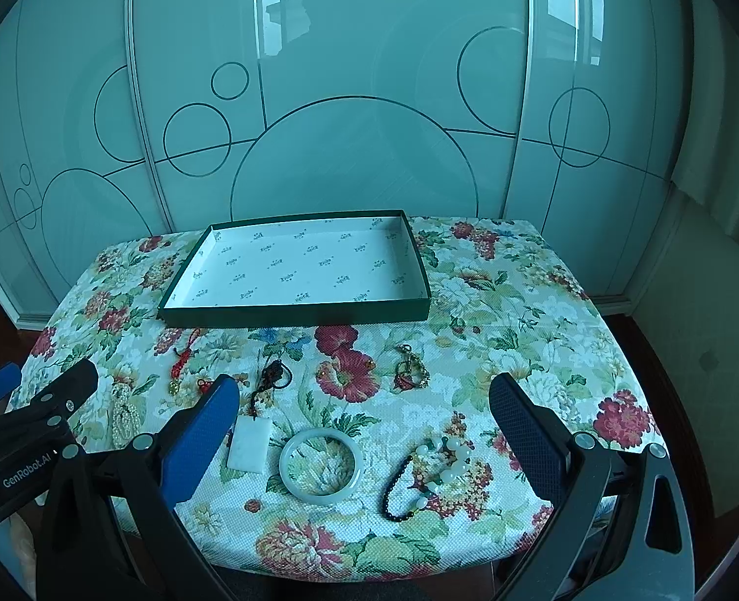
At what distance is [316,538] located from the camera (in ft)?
0.58

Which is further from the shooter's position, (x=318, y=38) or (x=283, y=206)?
(x=283, y=206)

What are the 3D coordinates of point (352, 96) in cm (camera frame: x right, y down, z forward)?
(-2.8, -34.0, 42.3)

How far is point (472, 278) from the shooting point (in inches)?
16.09

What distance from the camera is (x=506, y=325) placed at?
34.3 centimetres

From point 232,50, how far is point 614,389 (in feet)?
2.44

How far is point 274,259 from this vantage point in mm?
440

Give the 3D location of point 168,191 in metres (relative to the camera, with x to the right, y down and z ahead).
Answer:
(-0.422, -0.225, 0.502)

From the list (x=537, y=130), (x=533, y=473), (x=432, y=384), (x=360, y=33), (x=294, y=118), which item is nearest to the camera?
(x=533, y=473)

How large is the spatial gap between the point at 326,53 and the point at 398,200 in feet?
1.02

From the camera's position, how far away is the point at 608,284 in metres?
0.80

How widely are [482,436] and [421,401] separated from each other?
6.8 cm

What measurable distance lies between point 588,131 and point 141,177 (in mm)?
991

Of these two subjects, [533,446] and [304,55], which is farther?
[304,55]

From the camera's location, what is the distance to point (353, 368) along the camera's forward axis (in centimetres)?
30.3

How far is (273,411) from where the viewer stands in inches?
10.39

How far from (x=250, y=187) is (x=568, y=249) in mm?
802

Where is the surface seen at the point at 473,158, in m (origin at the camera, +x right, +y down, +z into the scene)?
(0.198, -0.267, 0.507)

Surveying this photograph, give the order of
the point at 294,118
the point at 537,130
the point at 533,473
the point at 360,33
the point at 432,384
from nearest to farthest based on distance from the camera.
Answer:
the point at 533,473 → the point at 432,384 → the point at 360,33 → the point at 294,118 → the point at 537,130

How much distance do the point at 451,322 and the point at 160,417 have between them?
347mm

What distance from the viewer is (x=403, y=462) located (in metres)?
0.23

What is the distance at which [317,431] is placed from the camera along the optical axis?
242 mm
